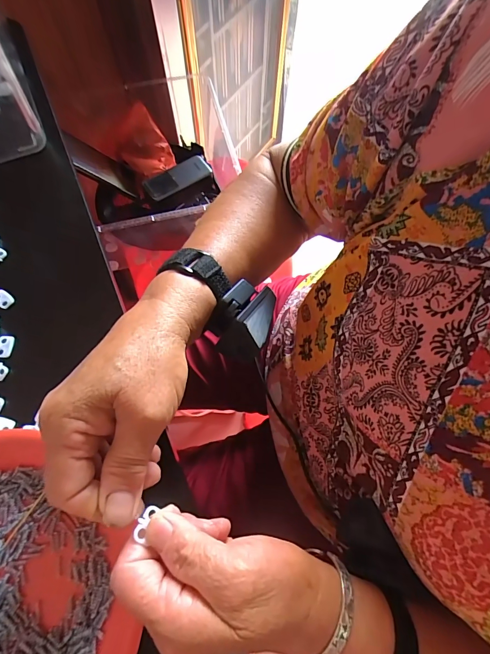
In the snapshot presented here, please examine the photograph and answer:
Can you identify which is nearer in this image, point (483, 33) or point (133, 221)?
point (483, 33)

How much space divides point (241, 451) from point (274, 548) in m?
0.30

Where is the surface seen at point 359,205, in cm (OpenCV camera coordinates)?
(7.8, -8.2, 24.0)

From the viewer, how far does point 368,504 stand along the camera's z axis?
23.2 cm

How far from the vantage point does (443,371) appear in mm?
191

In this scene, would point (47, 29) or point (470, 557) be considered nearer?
point (470, 557)

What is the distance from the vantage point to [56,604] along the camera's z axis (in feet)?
0.76

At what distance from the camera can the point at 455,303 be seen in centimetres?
18.1

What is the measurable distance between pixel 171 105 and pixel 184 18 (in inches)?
5.09

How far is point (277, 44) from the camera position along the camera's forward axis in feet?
2.93

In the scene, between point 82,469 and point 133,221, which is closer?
point 82,469

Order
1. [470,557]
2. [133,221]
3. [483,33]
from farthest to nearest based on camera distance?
[133,221] → [470,557] → [483,33]

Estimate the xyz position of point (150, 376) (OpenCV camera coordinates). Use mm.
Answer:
(-51, 27, 192)

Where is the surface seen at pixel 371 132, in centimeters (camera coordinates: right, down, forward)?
(7.6, -11.7, 21.2)

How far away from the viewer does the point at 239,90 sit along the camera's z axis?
85.5 cm

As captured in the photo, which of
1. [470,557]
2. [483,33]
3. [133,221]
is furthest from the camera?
[133,221]

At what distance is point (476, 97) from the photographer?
0.527 ft

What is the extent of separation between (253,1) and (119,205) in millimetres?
501

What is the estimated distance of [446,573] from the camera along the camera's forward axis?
0.19 metres

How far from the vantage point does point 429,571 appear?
0.20 m

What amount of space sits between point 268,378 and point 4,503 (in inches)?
10.27

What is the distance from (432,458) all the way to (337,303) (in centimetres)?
11.2

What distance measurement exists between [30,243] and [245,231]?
21.5 cm
